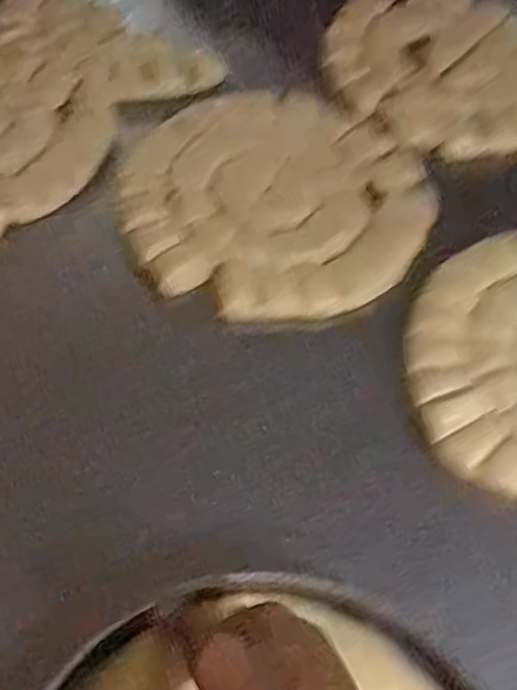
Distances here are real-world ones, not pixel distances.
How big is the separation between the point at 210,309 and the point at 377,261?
166 mm

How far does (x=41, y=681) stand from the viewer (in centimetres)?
42.6

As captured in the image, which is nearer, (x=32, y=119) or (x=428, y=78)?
(x=32, y=119)

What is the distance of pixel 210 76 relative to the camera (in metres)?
0.857

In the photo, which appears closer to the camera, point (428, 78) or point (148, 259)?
point (148, 259)

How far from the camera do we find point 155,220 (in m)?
0.709

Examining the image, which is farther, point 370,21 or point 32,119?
point 370,21

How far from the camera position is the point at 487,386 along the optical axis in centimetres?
62.4

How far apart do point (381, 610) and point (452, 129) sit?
1.830 ft

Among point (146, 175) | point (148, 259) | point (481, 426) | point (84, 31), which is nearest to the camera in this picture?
point (481, 426)

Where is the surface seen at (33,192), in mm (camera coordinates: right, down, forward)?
(-217, -146, 726)

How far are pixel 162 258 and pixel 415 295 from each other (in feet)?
0.762

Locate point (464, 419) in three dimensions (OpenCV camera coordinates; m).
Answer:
(0.168, 0.061, 0.607)

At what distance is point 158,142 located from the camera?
788mm

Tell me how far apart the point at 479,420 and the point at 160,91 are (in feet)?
1.630

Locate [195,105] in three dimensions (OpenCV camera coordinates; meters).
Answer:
(-0.068, -0.255, 0.830)

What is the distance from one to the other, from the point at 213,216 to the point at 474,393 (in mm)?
293

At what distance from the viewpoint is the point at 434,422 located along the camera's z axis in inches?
23.84

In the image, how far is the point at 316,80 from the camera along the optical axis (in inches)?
33.90

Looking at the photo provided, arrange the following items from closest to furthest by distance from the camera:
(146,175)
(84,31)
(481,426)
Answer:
(481,426), (146,175), (84,31)

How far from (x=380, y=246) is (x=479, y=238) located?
0.322ft

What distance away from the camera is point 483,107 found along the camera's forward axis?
877 millimetres

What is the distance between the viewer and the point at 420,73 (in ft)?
2.911
